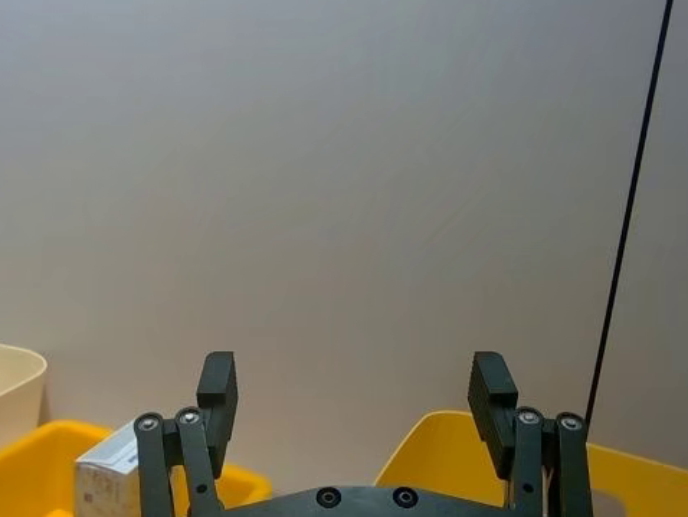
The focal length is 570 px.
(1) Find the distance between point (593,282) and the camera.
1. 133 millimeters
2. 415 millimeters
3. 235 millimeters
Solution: 2
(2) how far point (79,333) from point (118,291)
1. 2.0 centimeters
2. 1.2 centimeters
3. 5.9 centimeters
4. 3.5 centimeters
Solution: 3
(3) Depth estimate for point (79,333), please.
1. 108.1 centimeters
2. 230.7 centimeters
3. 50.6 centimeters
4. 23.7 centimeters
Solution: 3
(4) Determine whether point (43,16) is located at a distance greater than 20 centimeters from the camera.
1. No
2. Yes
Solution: 2
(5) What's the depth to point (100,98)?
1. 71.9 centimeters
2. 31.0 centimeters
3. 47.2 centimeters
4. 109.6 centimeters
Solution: 3
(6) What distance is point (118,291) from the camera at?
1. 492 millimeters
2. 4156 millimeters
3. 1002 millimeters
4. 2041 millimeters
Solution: 1
